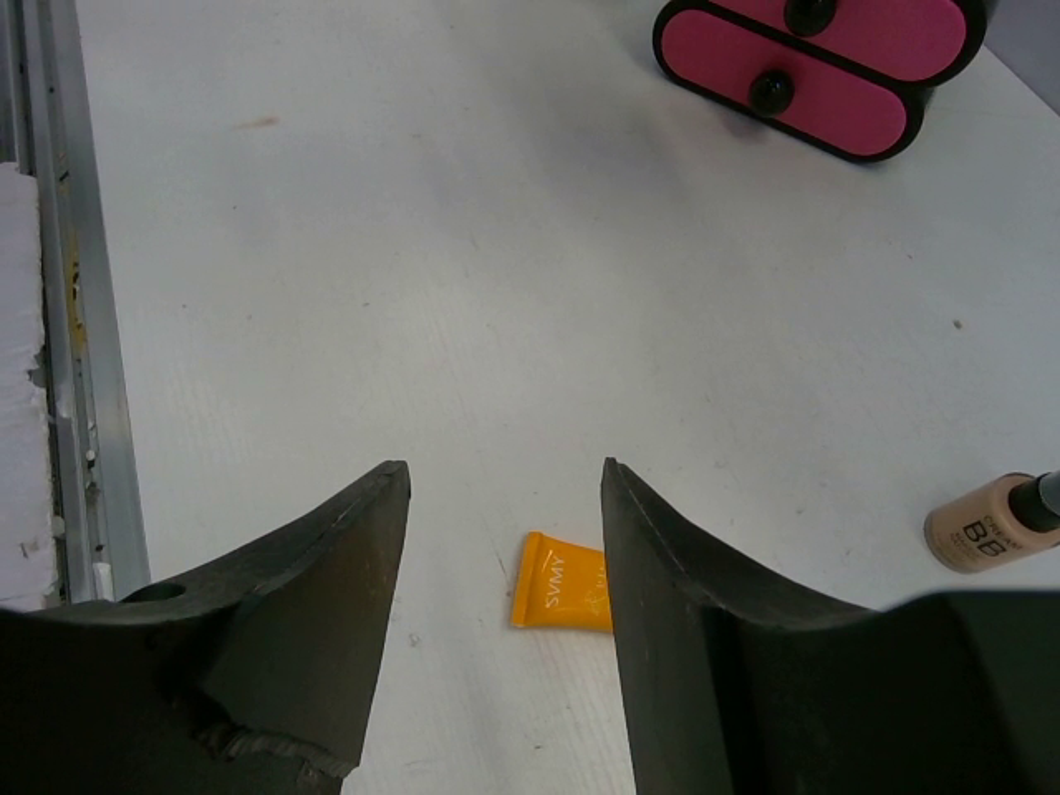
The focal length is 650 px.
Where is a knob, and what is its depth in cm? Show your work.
Pixel: (770, 95)
Opposite edges: (749, 93), (794, 93)
Size in the image = 794 - 749 = 45 px
True size ≈ 2.9 cm
Depth = focal length × true size / size in the image = 650 × 2.9 / 45 = 41.9 cm
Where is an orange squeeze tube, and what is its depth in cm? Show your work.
Pixel: (560, 592)
Opposite edges: (561, 626), (566, 543)
Size in the image = √((566 - 561)² + (626 - 543)²) = 83 px
True size ≈ 3.8 cm
Depth = focal length × true size / size in the image = 650 × 3.8 / 83 = 29.8 cm
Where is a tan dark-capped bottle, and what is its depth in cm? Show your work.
Pixel: (1006, 520)
Opposite edges: (985, 484), (1012, 561)
Size in the image = √((1012 - 985)² + (561 - 484)²) = 82 px
True size ≈ 3.7 cm
Depth = focal length × true size / size in the image = 650 × 3.7 / 82 = 29.3 cm
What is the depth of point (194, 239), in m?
0.39
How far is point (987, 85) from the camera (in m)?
0.53
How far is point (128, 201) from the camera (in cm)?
40.0
